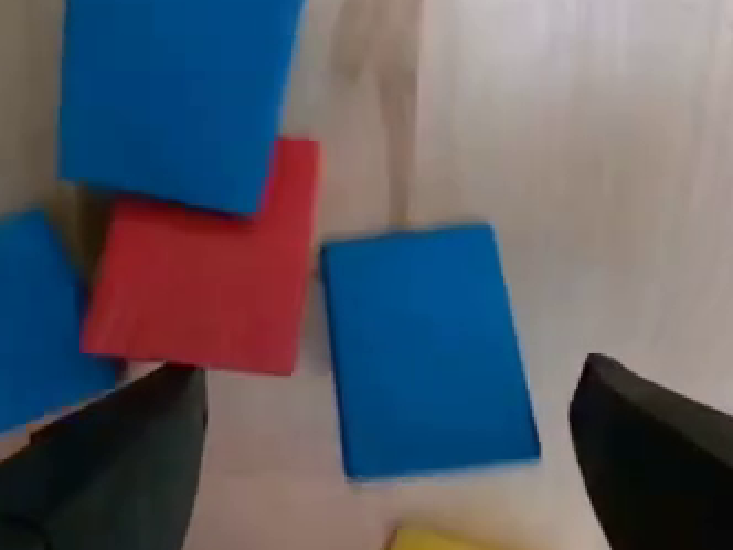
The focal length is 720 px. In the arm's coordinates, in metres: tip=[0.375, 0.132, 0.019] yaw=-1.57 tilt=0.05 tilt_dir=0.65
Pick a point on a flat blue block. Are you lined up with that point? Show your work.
Flat blue block: at (427, 350)
Spot straight below the gripper: (394, 380)
Offset right in the image ≈ 0.005 m
Offset up in the image ≈ 0.003 m
Image right, in the arm's axes = (cos(yaw), sin(yaw)) = (cos(-1.57), sin(-1.57)) = (0.001, -1.000)
Image up, in the arm's axes = (-sin(yaw), cos(yaw)) = (1.000, 0.001)
Move = offset right × image right + offset up × image up = 0.005 × (0.001, -1.000) + 0.003 × (1.000, 0.001) = (0.003, -0.005) m
Goal = tip + move = (0.375, 0.132) + (0.003, -0.005) = (0.378, 0.127) m
Distance to move = √(0.003² + (-0.005)²) = 0.006 m
Lined up (within 0.02 m)? 0.006 < 0.02, so yes
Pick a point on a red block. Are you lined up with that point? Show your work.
Red block: at (208, 279)
Spot straight below the gripper: (394, 380)
Offset right in the image ≈ -0.028 m
Offset up in the image ≈ 0.017 m
Image right, in the arm's axes = (cos(yaw), sin(yaw)) = (cos(-1.57), sin(-1.57)) = (0.001, -1.000)
Image up, in the arm's axes = (-sin(yaw), cos(yaw)) = (1.000, 0.001)
Move = offset right × image right + offset up × image up = -0.028 × (0.001, -1.000) + 0.017 × (1.000, 0.001) = (0.017, 0.028) m
Goal = tip + move = (0.375, 0.132) + (0.017, 0.028) = (0.392, 0.160) m
Distance to move = √(0.017² + 0.028²) = 0.033 m
Lined up (within 0.02 m)? 0.033 ≥ 0.02, so no
